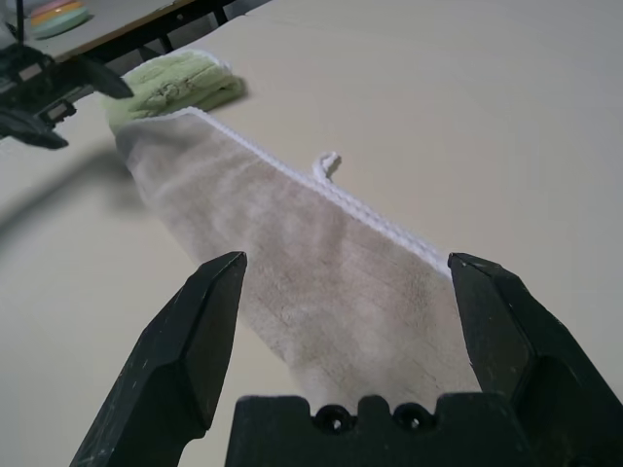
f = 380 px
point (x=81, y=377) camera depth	0.249 m
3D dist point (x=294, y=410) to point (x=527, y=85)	0.413 m
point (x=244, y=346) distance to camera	0.238 m
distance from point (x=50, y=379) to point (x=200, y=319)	0.234 m
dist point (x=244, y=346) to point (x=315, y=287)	0.059 m
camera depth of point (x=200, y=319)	0.088 m
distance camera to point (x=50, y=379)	0.253 m
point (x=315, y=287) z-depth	0.255 m
